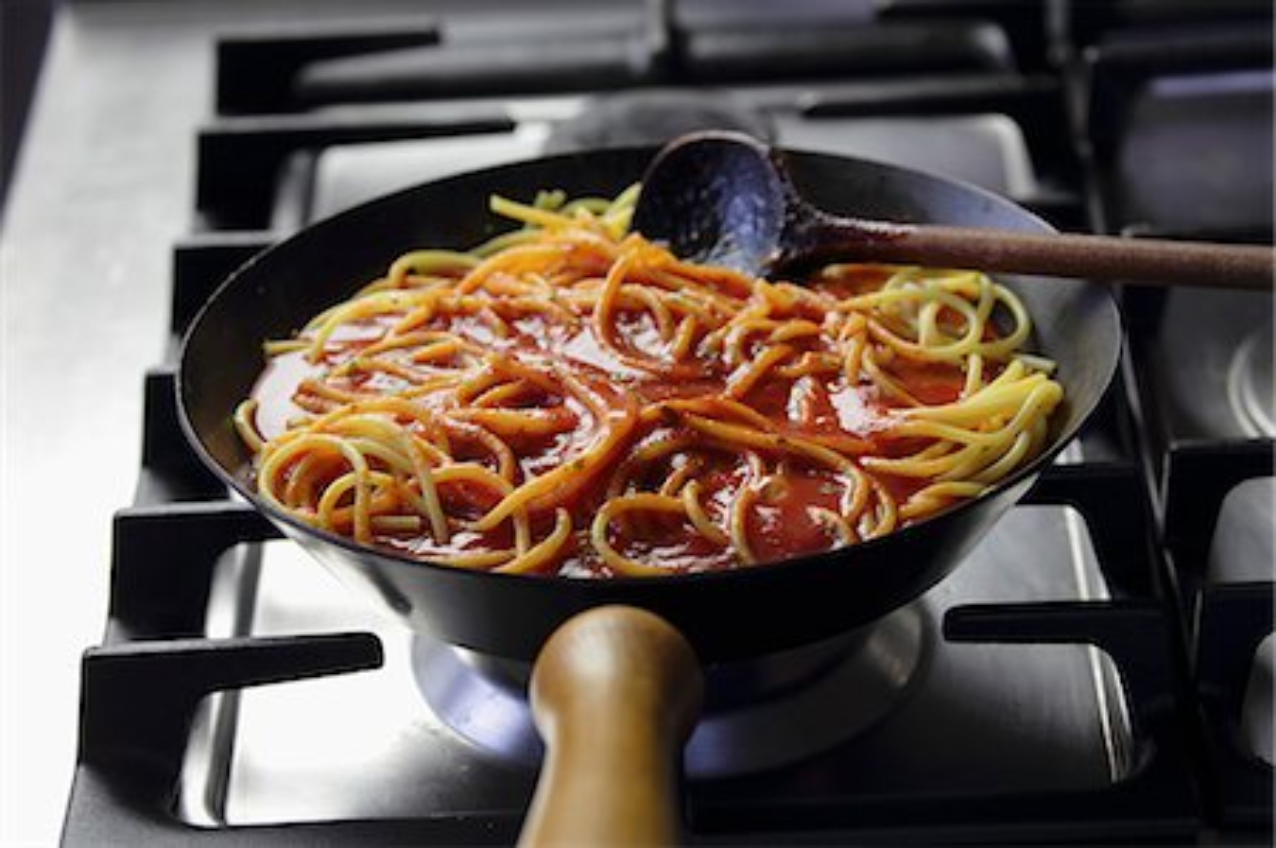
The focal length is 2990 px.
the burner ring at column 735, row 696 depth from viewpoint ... 0.80 metres
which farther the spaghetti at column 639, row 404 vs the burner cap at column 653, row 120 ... the burner cap
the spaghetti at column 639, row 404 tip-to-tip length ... 0.23 metres
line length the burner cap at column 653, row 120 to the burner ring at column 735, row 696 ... 0.28 metres
